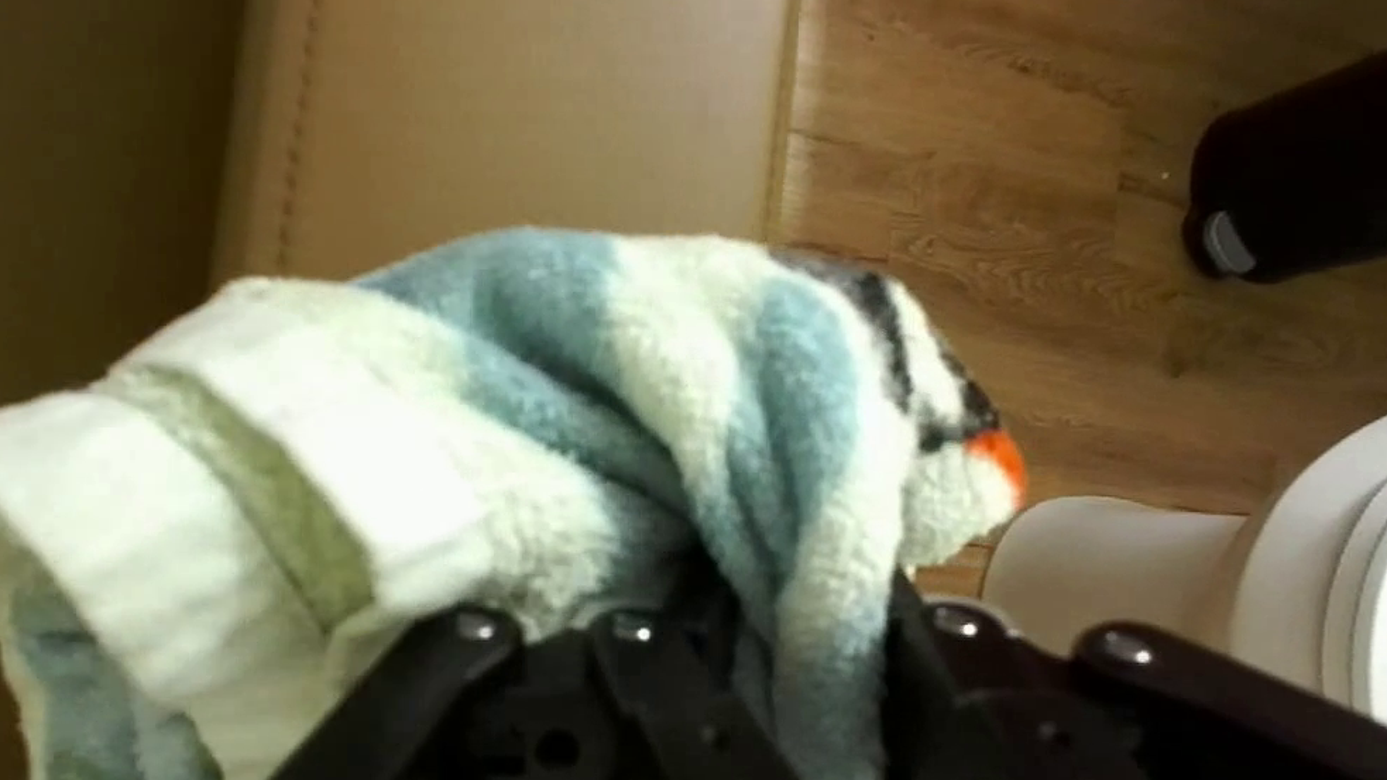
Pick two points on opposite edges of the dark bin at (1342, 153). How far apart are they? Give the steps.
Physical span ≈ 19.2 cm
Edge pixels: (1329, 73), (1369, 259)
Span in pixels = √((1369 - 1329)² + (259 - 73)²) = 190 px
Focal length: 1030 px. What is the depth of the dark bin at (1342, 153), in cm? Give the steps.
Depth = focal length × physical span / span in pixels = 1030 × 19.2 / 190 = 104.1 cm
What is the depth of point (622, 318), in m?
0.143
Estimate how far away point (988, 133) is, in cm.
106.6
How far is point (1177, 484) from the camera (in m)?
1.144
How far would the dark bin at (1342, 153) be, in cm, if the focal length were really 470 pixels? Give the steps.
Depth = focal length × physical span / span in pixels = 470 × 19.2 / 190 = 47.5 cm
